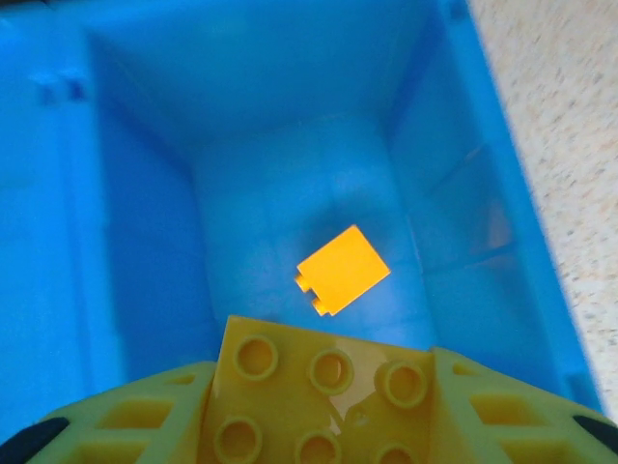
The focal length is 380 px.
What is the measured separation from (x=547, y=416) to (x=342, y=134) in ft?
0.675

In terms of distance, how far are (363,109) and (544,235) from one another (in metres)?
0.148

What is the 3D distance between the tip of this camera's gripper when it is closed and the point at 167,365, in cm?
8.1

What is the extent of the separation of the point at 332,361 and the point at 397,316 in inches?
5.95

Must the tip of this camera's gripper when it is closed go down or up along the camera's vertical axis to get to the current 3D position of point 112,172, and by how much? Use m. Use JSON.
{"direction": "up", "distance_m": 0.058}

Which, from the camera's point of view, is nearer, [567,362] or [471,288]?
[567,362]

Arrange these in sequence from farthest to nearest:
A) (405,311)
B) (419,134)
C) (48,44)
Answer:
(405,311), (419,134), (48,44)

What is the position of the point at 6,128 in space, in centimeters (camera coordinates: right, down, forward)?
(-15.0, -5.3, 18.4)

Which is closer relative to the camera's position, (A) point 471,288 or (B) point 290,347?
(B) point 290,347

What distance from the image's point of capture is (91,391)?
4.60 inches

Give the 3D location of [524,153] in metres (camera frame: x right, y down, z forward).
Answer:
(0.140, -0.054, 0.244)

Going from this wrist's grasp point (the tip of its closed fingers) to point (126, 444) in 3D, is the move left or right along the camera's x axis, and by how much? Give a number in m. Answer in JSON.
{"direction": "left", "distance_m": 0.030}

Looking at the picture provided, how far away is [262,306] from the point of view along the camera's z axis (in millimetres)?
227

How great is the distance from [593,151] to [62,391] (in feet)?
1.014

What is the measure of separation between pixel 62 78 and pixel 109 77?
17mm

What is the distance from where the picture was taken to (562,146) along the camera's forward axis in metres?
0.245

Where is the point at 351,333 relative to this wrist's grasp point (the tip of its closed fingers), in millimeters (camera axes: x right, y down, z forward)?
(22, 23, 130)

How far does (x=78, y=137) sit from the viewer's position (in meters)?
0.132

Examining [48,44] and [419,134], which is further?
[419,134]

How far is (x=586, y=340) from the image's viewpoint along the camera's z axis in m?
0.223

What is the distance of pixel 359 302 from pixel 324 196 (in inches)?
2.68

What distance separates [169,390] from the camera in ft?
0.237

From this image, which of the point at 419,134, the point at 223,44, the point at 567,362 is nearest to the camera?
the point at 567,362

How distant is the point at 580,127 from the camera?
0.810ft

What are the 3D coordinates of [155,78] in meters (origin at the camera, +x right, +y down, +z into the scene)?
(-0.070, -0.071, 0.171)

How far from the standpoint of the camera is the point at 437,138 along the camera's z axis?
16.7 centimetres

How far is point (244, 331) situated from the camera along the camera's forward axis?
8.2 centimetres
